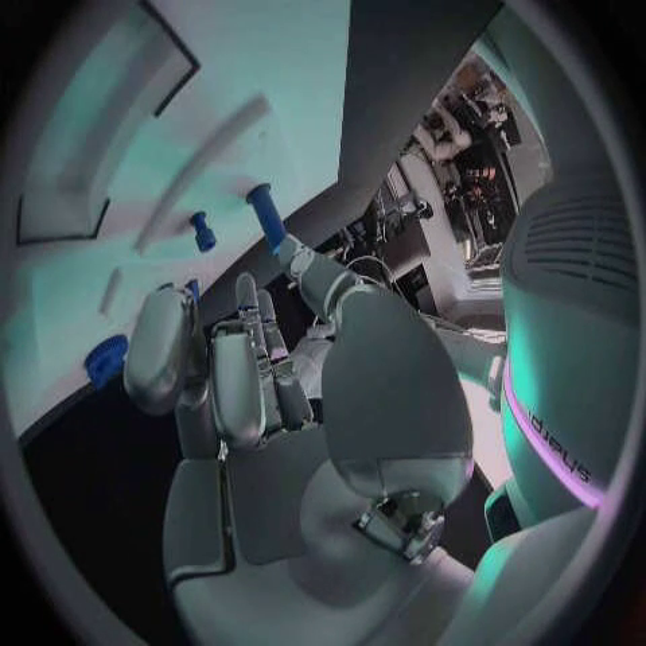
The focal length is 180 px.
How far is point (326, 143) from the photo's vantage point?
13.0 cm

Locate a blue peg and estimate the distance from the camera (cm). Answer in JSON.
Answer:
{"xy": [265, 217], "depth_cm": 12.1}

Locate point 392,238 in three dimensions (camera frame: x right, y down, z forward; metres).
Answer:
(0.608, -0.558, 1.390)

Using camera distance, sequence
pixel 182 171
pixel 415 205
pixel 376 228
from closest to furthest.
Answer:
pixel 182 171 < pixel 376 228 < pixel 415 205

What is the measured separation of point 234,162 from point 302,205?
151mm

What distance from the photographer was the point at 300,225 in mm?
300

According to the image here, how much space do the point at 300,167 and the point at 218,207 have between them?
0.079 meters

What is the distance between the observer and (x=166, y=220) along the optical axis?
0.262 ft

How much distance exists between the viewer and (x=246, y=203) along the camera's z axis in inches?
5.22

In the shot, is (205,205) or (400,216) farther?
(400,216)

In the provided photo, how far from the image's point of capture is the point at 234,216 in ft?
0.448

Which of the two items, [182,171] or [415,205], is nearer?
[182,171]

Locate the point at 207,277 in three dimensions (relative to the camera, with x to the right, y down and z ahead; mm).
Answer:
(-153, -48, 218)

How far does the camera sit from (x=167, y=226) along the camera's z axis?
0.085 metres

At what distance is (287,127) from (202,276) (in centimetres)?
17.8

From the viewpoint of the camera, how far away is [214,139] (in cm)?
6.3

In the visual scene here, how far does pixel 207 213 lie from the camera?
0.106 meters

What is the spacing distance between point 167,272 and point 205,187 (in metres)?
0.085
